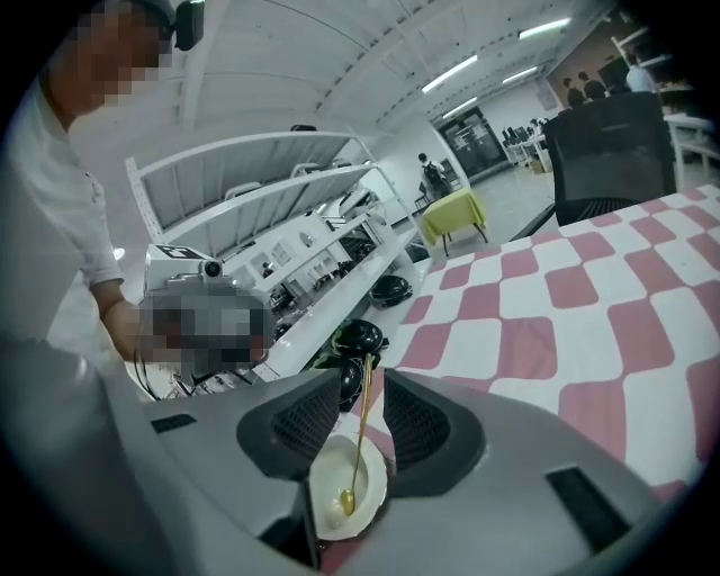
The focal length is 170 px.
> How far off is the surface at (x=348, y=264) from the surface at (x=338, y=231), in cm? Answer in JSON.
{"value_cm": 109.6}
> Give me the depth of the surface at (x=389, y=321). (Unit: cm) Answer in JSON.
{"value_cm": 141.9}
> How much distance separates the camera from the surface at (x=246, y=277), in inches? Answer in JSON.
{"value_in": 265.9}
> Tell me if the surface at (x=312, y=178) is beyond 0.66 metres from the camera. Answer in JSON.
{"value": true}
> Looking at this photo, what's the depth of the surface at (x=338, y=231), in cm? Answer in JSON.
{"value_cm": 108.5}
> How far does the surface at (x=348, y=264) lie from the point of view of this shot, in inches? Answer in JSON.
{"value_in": 85.7}
